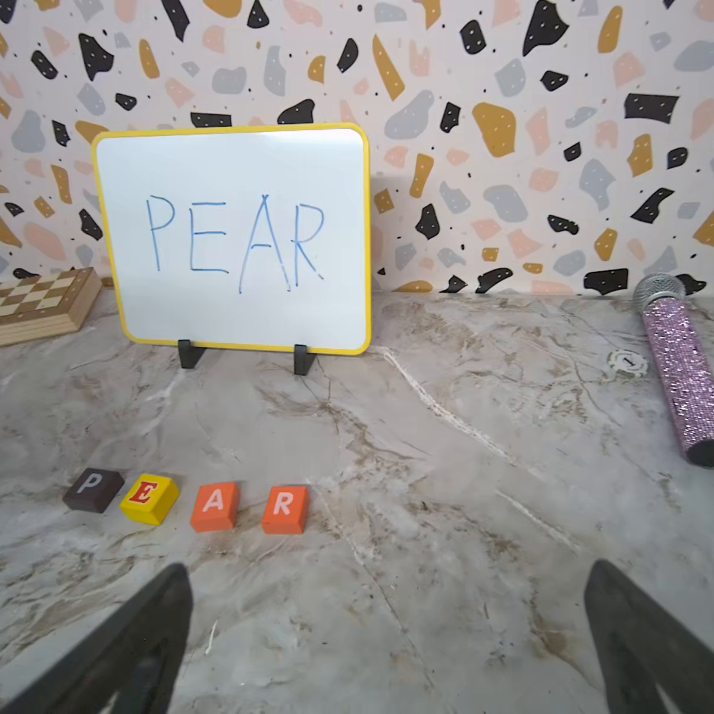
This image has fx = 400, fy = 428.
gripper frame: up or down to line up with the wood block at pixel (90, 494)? Down.
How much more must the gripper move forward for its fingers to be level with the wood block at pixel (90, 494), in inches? Roughly 6.9 inches.
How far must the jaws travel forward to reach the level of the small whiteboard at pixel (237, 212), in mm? Roughly 367 millimeters.
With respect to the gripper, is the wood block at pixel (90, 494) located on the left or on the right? Left.
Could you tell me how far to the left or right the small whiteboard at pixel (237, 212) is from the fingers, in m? 0.161 meters left.
